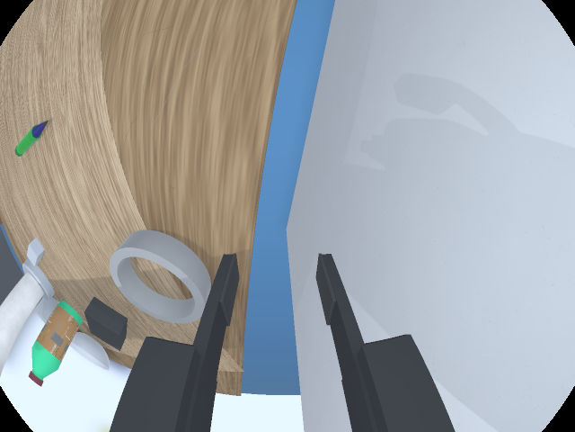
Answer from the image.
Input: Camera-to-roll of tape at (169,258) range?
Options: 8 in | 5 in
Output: 5 in
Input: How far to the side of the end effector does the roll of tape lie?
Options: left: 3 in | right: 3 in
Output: left: 3 in
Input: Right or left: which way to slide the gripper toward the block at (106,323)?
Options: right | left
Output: left
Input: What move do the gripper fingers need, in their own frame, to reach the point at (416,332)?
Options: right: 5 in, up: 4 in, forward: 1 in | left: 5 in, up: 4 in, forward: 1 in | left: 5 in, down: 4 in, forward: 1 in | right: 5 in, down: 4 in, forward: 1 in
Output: right: 5 in, down: 4 in, forward: 1 in
